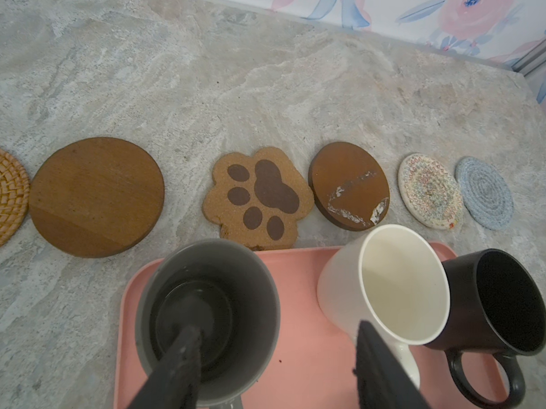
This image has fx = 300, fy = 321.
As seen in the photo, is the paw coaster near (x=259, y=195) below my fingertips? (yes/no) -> no
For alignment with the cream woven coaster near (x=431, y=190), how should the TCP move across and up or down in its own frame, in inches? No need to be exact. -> 8 inches to the right, 5 inches down
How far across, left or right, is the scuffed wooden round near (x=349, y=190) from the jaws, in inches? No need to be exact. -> 3 inches to the right
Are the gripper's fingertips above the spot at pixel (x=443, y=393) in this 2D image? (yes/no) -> yes
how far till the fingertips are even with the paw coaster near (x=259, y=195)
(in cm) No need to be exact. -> 22 centimetres
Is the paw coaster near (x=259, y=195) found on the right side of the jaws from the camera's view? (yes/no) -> no
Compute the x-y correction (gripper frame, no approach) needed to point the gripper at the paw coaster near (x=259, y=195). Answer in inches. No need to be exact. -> 1 inch to the left, 3 inches down
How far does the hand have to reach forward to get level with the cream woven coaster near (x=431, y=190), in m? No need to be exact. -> 0.28 metres
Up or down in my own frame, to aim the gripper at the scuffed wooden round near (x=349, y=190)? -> down
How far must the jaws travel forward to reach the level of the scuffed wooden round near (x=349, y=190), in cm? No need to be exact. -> 24 centimetres
